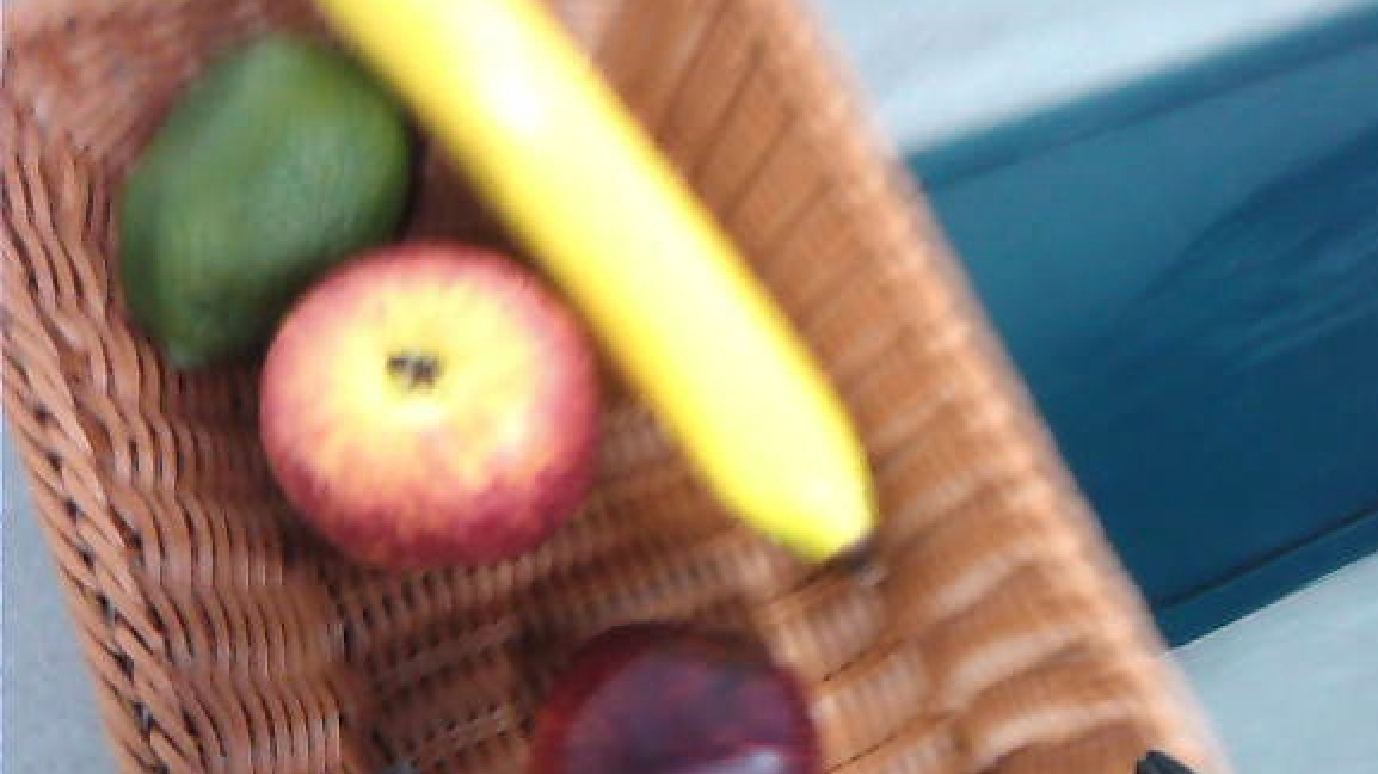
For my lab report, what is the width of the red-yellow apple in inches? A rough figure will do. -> 3 inches
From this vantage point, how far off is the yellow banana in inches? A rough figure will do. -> 10 inches
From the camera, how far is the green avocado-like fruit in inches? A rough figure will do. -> 9 inches
